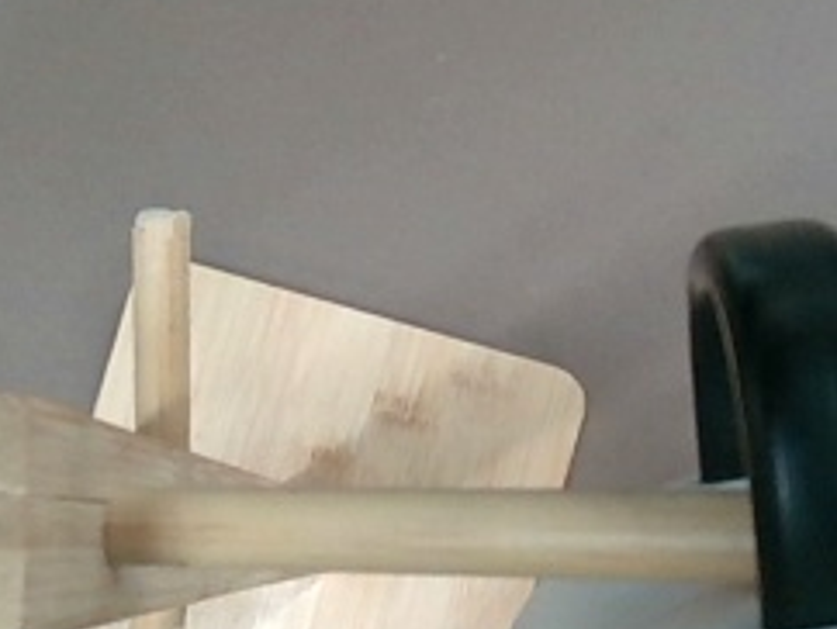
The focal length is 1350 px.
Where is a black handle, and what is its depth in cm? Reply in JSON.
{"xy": [804, 416], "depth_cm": 12.0}
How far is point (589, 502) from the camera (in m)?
0.145
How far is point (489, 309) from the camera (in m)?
0.475
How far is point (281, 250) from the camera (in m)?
0.472
